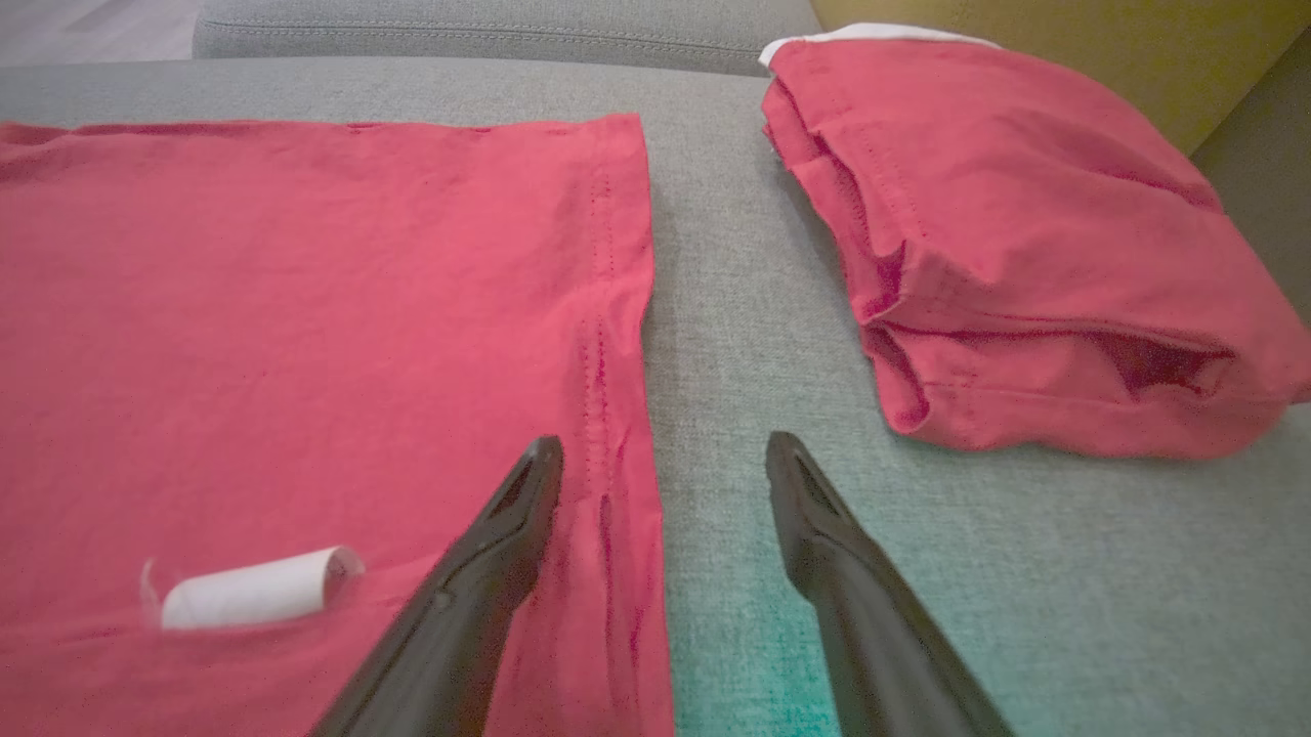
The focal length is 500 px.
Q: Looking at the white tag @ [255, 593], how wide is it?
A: 1.1 cm
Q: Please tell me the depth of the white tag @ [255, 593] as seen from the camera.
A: 8.4 cm
